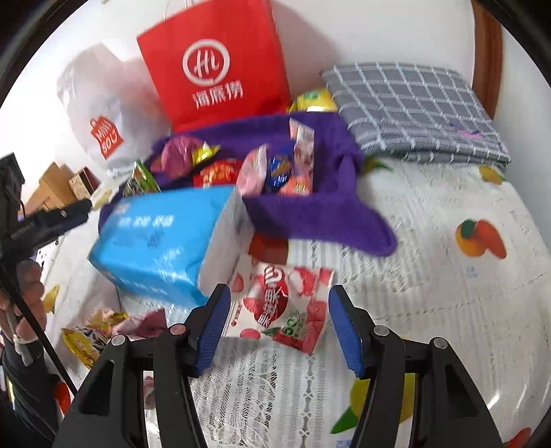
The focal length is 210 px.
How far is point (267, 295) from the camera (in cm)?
14.4
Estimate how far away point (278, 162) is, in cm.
21.1
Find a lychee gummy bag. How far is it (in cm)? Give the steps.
Pixel: (278, 302)
Opposite edges: (272, 339), (285, 265)
Size in the image = √((285 − 272)² + (339 − 265)²) = 75 px
Physical size ≈ 5.3 cm
Depth = focal length × physical size / size in the image = 210 × 5.3 / 75 = 14.8 cm
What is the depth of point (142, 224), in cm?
15.0
